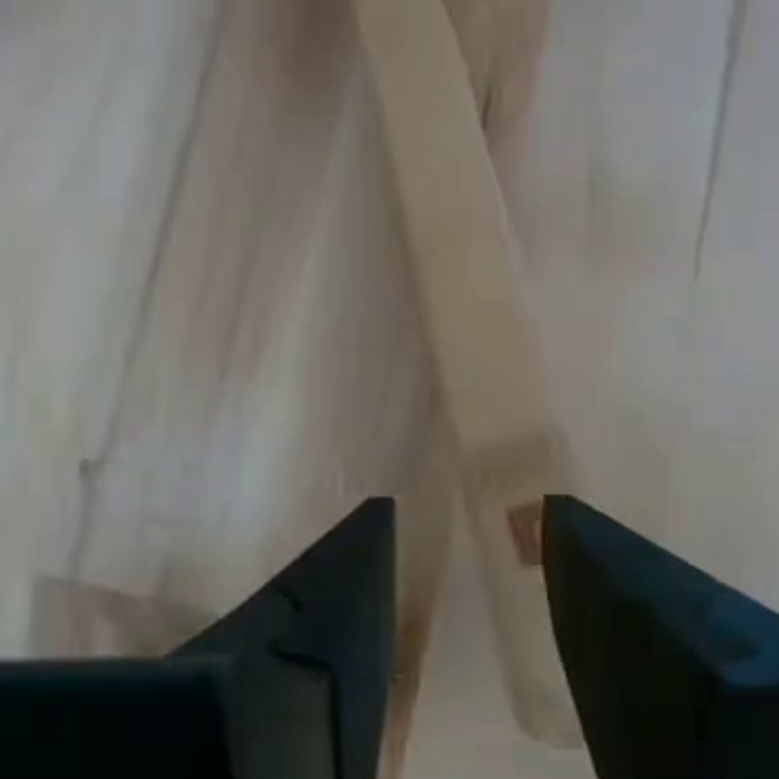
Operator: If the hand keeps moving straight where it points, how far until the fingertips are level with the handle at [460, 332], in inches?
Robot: 2.1 inches
